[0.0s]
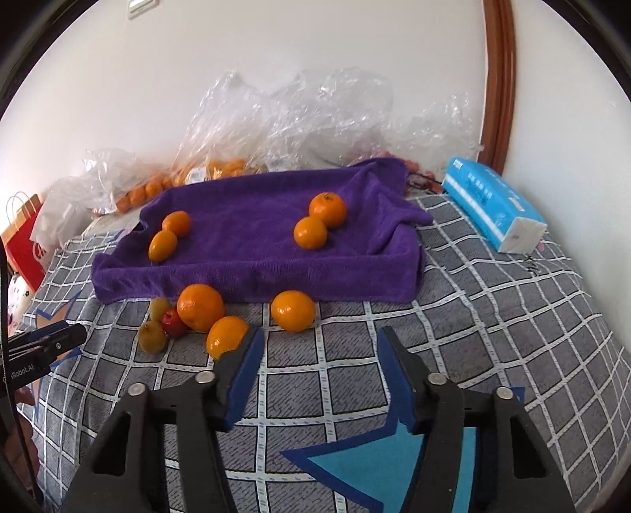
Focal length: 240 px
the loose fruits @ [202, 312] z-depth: 0.17 m
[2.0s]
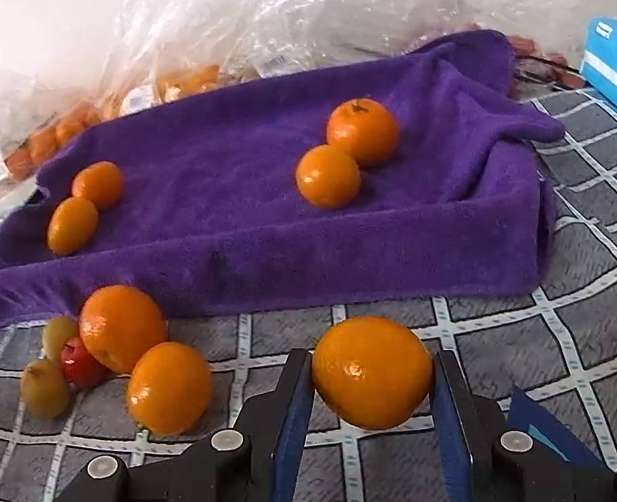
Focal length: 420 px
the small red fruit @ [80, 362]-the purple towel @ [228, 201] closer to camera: the small red fruit
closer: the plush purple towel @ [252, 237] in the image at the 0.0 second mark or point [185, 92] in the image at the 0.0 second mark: the plush purple towel @ [252, 237] in the image at the 0.0 second mark
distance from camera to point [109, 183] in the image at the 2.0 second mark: 0.28 m
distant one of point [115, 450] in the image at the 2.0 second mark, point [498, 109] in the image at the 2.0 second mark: point [498, 109] in the image at the 2.0 second mark
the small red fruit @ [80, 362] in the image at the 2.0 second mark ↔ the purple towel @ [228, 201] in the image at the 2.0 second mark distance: 0.13 m
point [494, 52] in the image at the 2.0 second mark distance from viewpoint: 0.29 m
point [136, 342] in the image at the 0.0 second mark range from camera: 0.17 m
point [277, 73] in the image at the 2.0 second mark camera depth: 0.35 m
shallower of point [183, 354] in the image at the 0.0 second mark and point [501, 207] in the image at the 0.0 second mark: point [183, 354] in the image at the 0.0 second mark
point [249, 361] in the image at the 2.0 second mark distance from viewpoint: 0.17 m
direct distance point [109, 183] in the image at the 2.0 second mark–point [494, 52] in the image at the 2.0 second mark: 0.31 m
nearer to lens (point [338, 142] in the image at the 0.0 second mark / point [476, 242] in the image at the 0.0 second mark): point [476, 242] in the image at the 0.0 second mark
